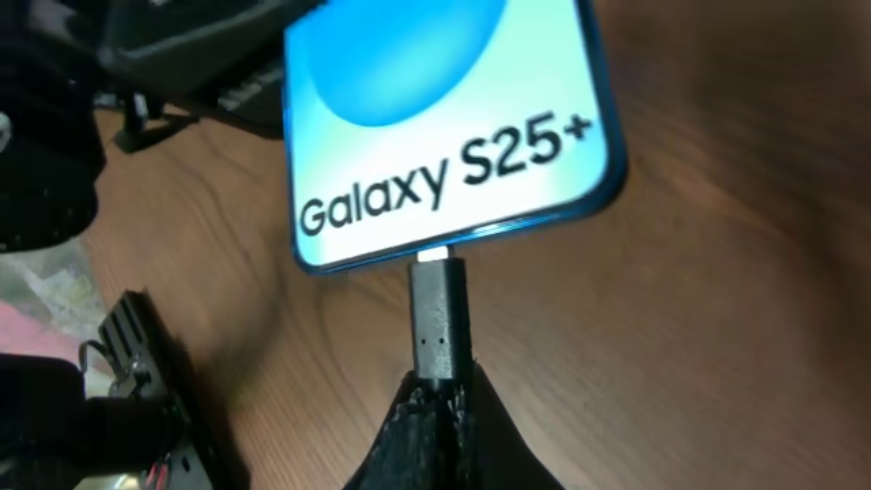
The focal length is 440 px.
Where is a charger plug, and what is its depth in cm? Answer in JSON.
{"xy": [438, 324], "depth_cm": 8.6}
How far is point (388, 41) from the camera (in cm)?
9.5
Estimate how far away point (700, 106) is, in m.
0.298
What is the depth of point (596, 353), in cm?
27.6
